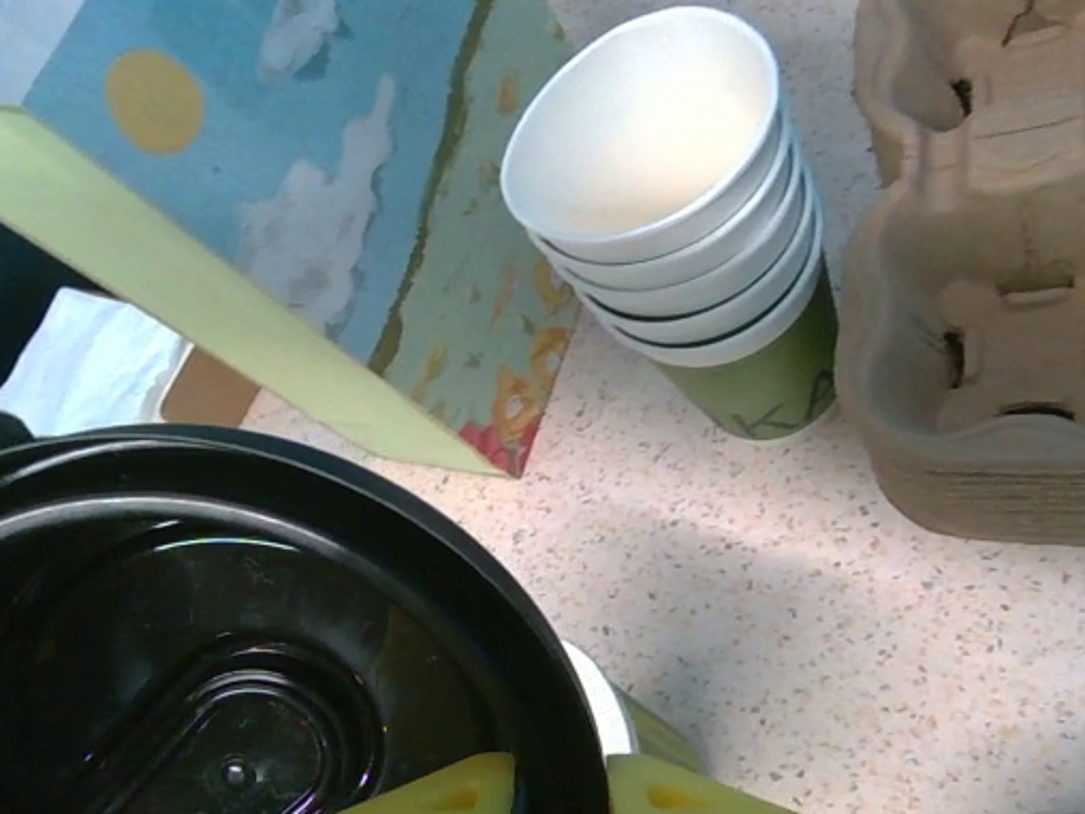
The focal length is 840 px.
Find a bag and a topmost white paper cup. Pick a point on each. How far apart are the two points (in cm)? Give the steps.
Bag: pixel (259, 146), depth ≈ 28.7 cm
Topmost white paper cup: pixel (639, 146), depth ≈ 27.7 cm
Offset in the image plane ≈ 13.0 cm
Depth offset = 28.7 - 27.7 = 1.0 cm
Distance = √(offset in the image plane² + depth offset²) = √(13.0² + 1.0²) = 13.0 cm
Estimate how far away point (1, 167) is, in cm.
27.8
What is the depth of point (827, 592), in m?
0.342
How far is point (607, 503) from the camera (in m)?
0.409
